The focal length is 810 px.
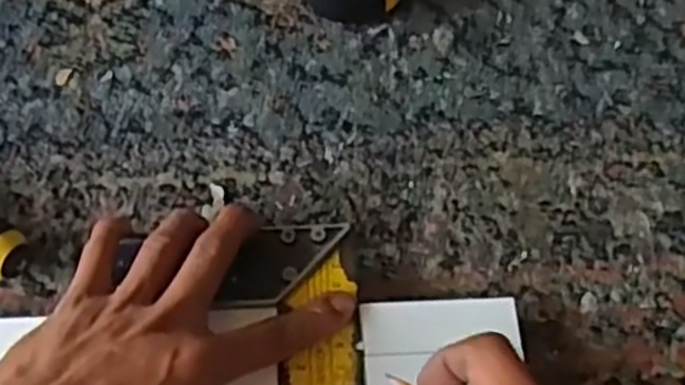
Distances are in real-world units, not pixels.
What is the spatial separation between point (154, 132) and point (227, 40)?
7.6 cm

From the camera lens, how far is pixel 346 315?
1.261ft

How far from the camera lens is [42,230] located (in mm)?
435

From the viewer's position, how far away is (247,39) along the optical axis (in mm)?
493

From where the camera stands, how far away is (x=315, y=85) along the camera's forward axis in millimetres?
479

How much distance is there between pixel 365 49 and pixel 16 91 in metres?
0.210

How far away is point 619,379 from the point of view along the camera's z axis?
40.5cm

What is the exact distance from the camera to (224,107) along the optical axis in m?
0.472

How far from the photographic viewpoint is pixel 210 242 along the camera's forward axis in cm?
37.1

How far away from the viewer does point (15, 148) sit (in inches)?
18.06

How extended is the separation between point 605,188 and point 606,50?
96 mm

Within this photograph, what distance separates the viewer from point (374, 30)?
1.629 ft

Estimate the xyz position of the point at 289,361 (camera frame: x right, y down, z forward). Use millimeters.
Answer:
(-25, 78, 380)

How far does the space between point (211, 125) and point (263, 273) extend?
4.28 inches

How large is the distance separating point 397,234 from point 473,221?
1.66 inches

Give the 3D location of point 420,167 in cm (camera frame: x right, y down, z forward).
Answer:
(4.4, -1.4, 45.7)

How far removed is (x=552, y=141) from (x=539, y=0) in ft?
0.338

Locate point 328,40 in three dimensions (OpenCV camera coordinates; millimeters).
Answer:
(-9, -93, 494)

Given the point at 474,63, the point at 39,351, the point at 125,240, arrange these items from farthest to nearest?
the point at 474,63 → the point at 125,240 → the point at 39,351

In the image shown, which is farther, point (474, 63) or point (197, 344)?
point (474, 63)

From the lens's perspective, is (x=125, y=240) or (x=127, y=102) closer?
(x=125, y=240)

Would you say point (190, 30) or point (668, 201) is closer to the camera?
point (668, 201)

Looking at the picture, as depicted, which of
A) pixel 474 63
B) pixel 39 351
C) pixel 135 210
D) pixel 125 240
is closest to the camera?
pixel 39 351
